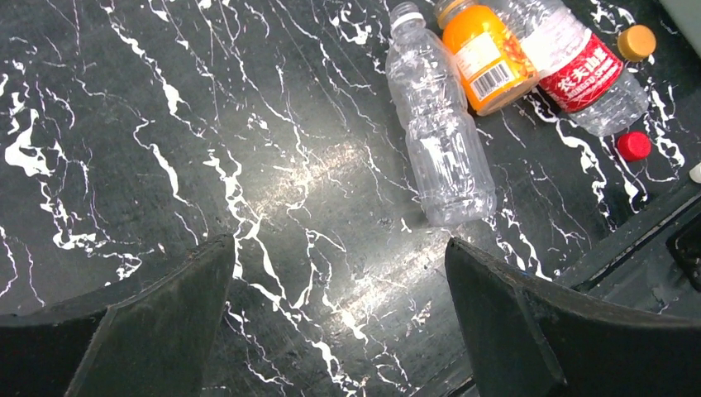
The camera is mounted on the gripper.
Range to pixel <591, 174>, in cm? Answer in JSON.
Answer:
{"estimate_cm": 38.8}
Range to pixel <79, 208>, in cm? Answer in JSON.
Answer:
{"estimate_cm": 29.5}
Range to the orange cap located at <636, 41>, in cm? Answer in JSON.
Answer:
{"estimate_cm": 40.8}
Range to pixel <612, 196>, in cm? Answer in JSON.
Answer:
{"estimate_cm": 39.0}
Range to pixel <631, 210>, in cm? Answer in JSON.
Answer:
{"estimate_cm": 39.1}
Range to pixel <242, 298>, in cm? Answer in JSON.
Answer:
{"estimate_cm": 30.9}
